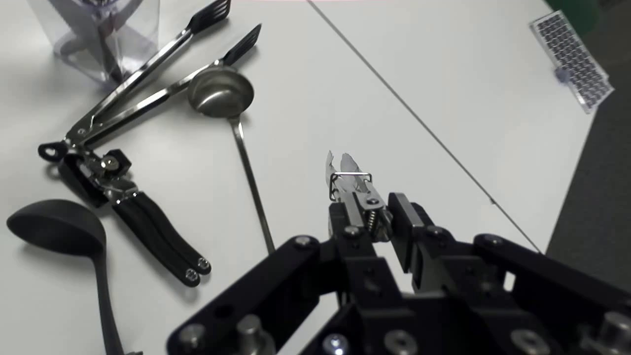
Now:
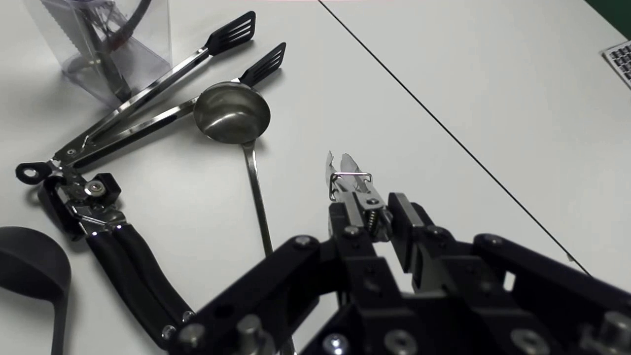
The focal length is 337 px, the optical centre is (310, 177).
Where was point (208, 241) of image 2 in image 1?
[208, 202]
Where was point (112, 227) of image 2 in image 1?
[129, 195]
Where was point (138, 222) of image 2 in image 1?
[148, 189]
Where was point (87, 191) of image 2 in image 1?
[103, 166]
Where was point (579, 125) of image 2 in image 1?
[506, 91]
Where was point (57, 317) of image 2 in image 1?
[98, 269]
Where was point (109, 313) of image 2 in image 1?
[135, 263]
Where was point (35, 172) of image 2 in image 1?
[55, 151]
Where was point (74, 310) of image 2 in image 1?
[106, 263]
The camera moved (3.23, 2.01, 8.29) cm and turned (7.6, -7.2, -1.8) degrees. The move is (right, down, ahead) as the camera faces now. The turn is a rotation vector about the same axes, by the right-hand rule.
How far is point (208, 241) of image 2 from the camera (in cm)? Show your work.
In image 1: (208, 202)
Lens distortion: small
Corrected for the turn = (208, 202) rotated by (-7.6, 7.2, 1.8) degrees = (250, 244)
Disparity in x = 250 − 208 = 42 px
Pixels from centre = 250 − 310 = -60 px
Depth = (focal length × move right − pixels from centre × move ahead) ÷ disparity = (337 × 3.23 − (-60) × 8.29) ÷ 42 = (1088.51 − (-497.4)) ÷ 42 = 1585.91 ÷ 42 = 37.8 cm
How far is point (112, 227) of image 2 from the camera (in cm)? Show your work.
In image 1: (129, 195)
Lens distortion: small
Corrected for the turn = (129, 195) rotated by (-7.6, 7.2, 1.8) degrees = (177, 233)
Disparity in x = 177 − 112 = 65 px
Pixels from centre = 177 − 310 = -133 px
Depth = (focal length × move right − pixels from centre × move ahead) ÷ disparity = (337 × 3.23 − (-133) × 8.29) ÷ 65 = (1088.51 − (-1102.57)) ÷ 65 = 2191.08 ÷ 65 = 33.7 cm
